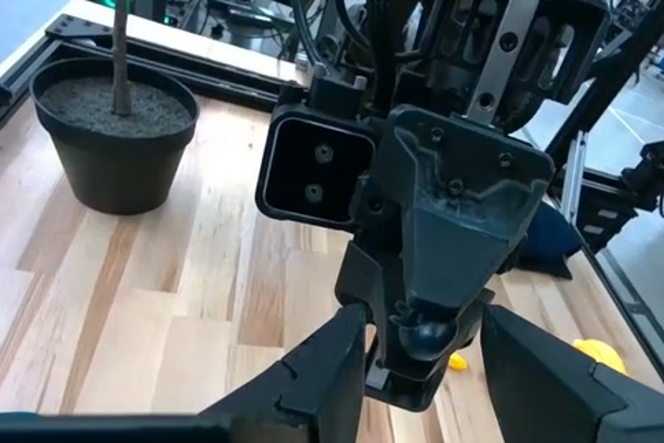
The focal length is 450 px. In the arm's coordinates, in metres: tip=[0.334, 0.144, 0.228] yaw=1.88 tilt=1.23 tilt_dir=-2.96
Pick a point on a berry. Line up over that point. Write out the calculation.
Berry: at (421, 333)
Where the gripper would land: (432, 328)
Error right in the image ≈ -0.004 m
Error up in the image ≈ -0.004 m
Image right, in the arm's axes = (cos(yaw), sin(yaw)) = (cos(1.88), sin(1.88)) = (-0.304, 0.953)
Image up, in the arm's axes = (-sin(yaw), cos(yaw)) = (-0.953, -0.304)
Move = error right * image right + error up * image up = -0.004 * (-0.304, 0.953) + (-0.004) * (-0.953, -0.304) = (0.005, -0.003) m
Target = tip + move = (0.334, 0.144) + (0.005, -0.003) = (0.339, 0.141) m
Distance to move = sqrt(0.005^2 + (-0.003)^2) = 0.006 m
Lined up already (within 0.02 m)? 0.006 < 0.02, so yes
